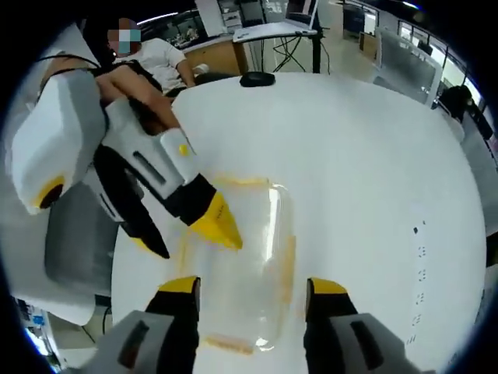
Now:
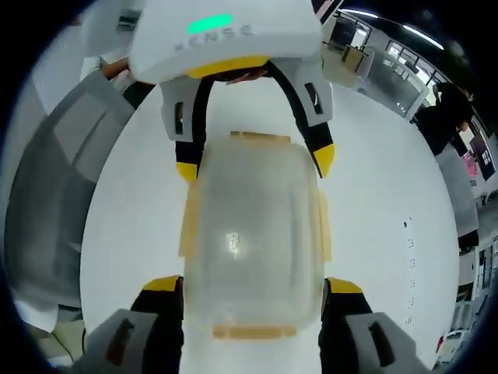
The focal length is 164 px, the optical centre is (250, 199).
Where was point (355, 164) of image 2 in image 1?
[354, 167]
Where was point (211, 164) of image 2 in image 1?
hidden
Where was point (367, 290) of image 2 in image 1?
[356, 303]
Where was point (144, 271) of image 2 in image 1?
[158, 269]
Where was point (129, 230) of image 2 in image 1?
hidden
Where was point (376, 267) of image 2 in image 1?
[370, 280]
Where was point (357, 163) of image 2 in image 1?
[358, 165]
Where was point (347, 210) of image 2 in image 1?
[338, 219]
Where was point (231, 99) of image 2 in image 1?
[231, 116]
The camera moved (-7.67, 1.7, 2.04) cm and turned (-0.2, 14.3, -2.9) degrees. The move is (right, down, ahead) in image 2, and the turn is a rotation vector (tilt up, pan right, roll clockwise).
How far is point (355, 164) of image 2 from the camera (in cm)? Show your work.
Match in image 1: (354, 167)
Lens distortion: too large to triangulate
Depth ≈ 25.8 cm
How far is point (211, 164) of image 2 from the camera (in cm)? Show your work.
Match in image 1: hidden, so can't triangulate
Depth ≈ 17.8 cm
